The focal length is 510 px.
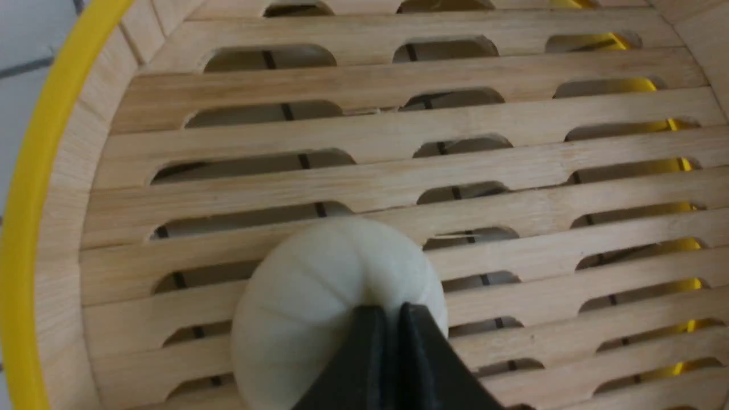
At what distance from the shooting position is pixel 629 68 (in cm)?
17.9

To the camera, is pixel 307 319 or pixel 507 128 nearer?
pixel 307 319

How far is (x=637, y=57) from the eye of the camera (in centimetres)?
18.0

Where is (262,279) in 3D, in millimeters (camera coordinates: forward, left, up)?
(120, 24, -16)

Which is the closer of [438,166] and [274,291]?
[274,291]

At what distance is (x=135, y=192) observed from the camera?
14.0 centimetres

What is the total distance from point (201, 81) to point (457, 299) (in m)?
0.098

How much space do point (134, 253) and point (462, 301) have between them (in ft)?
0.306

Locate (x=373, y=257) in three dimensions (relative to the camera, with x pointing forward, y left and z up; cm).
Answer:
(12.0, -0.2, -1.1)

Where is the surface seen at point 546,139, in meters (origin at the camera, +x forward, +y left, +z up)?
(0.167, -0.058, 0.023)

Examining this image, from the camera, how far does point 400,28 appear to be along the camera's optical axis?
0.531 ft

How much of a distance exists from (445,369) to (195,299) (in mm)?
80

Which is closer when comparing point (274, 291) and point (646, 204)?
point (274, 291)

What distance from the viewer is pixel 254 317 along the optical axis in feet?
0.385

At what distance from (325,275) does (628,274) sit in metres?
0.106

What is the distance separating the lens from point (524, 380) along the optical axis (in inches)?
6.10

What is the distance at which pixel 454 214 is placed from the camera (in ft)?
0.511

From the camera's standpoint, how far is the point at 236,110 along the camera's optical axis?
15.3 cm

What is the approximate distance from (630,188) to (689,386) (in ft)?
0.218

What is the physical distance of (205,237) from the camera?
143 millimetres
